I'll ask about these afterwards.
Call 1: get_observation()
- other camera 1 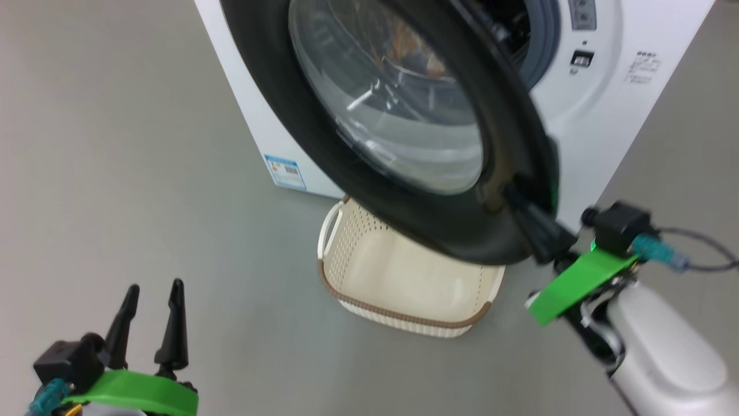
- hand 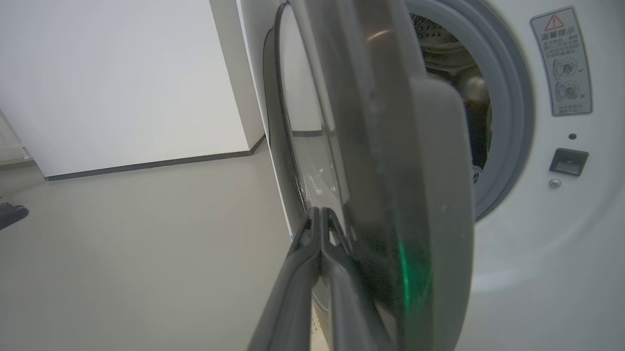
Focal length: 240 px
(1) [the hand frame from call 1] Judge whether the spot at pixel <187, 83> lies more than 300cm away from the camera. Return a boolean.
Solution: False
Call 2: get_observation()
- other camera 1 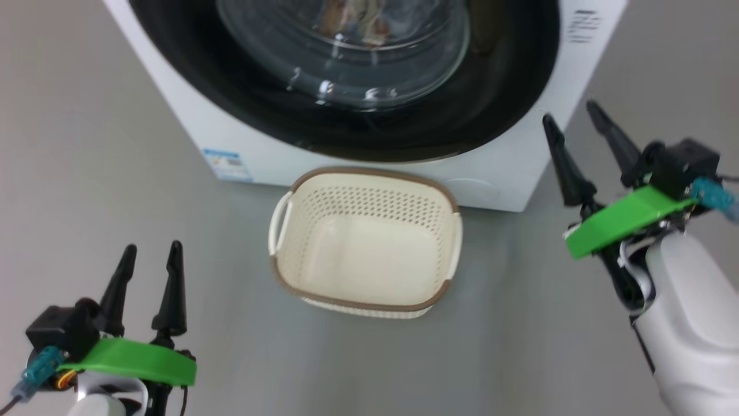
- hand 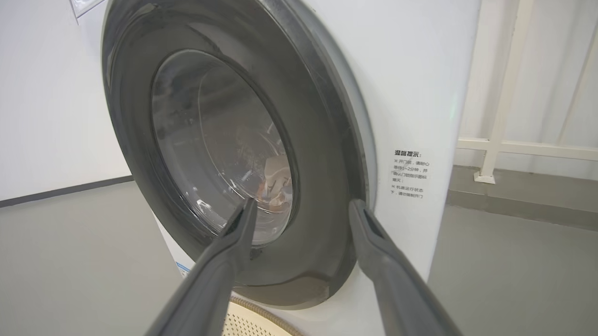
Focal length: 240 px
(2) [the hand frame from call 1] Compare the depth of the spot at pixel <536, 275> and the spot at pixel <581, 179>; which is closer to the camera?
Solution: The spot at pixel <581, 179>
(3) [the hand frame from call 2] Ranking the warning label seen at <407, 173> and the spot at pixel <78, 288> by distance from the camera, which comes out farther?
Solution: The spot at pixel <78, 288>
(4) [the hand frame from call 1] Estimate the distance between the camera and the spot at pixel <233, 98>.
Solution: ~152cm
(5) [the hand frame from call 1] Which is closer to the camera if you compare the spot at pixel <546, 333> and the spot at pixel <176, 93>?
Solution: The spot at pixel <546, 333>
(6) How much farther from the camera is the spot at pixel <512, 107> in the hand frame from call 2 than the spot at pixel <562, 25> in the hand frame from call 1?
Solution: 61cm
